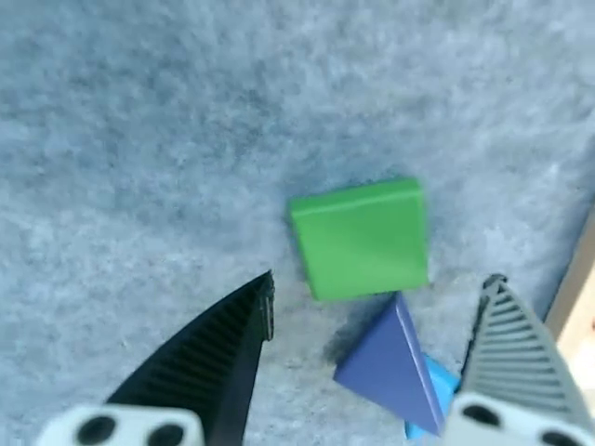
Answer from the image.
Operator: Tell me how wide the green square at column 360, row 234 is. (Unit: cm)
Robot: 3.4 centimeters
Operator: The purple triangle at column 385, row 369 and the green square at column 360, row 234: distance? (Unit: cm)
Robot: 6.1 centimeters
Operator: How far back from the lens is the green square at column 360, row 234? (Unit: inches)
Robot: 4.5 inches
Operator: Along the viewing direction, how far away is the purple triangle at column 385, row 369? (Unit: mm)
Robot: 148 millimeters
